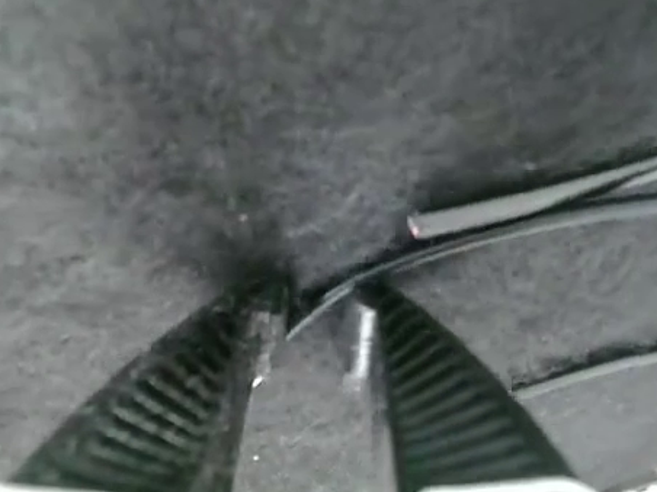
Q1. Tell me the distance from the viewpoint to the spot at pixel <444, 169>.
A1. 3.7 inches

Q2. Distance of the spot at pixel <476, 173> from the lens?
A2. 3.8 inches

Q3. Estimate the distance from the camera to the spot at pixel <205, 144>.
A3. 3.3 inches

Q4. Camera-to-spot at pixel <55, 54> range?
A4. 2.8 inches

Q5. distance from camera to the spot at pixel <435, 431>?
A5. 3.6 inches

Q6. What distance is the spot at pixel <157, 484> from the camera at?
A6. 3.3 inches

Q7. Please determine how far apart the spot at pixel <435, 431> and the spot at pixel <55, 54> are.
A7. 2.6 inches

Q8. Is the camera more than 1 inch away from the spot at pixel <39, 227>? Yes or no?
A8. Yes

